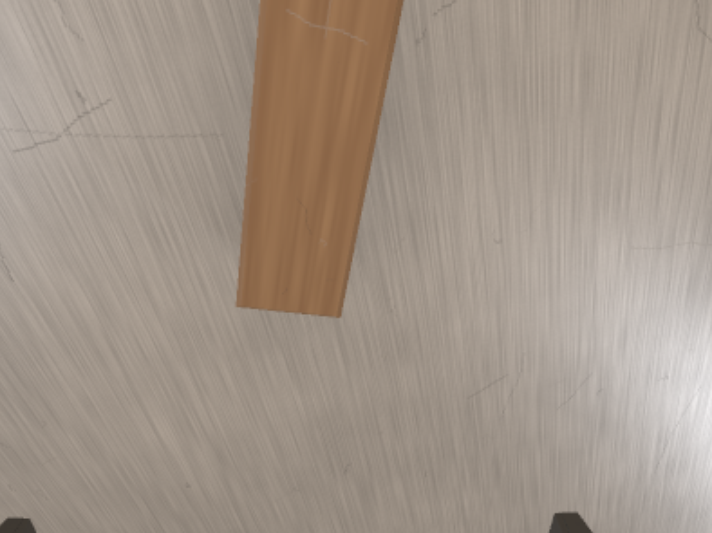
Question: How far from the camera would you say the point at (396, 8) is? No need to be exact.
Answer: 4 in.

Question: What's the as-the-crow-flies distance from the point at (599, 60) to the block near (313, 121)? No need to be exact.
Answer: 3 in.

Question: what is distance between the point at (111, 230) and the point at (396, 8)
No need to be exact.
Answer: 4 in.

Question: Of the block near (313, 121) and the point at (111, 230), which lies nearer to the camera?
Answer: The block near (313, 121).

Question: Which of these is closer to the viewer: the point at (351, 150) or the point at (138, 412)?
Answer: The point at (351, 150).

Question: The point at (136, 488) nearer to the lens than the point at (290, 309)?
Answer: No.

